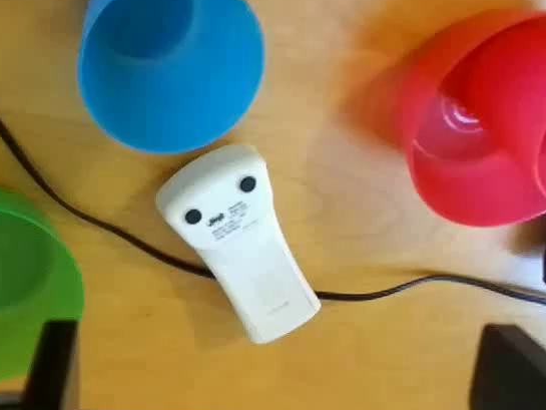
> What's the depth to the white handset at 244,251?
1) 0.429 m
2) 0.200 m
1) 0.429 m
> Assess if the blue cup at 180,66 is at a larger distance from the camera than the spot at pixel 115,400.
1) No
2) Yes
1) No
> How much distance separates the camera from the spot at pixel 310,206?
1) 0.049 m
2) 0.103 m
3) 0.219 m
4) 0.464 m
4) 0.464 m
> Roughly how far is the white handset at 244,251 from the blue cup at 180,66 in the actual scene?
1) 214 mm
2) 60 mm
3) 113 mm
3) 113 mm
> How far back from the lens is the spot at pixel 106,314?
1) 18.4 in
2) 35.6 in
1) 18.4 in
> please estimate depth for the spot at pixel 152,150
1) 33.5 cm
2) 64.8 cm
1) 33.5 cm
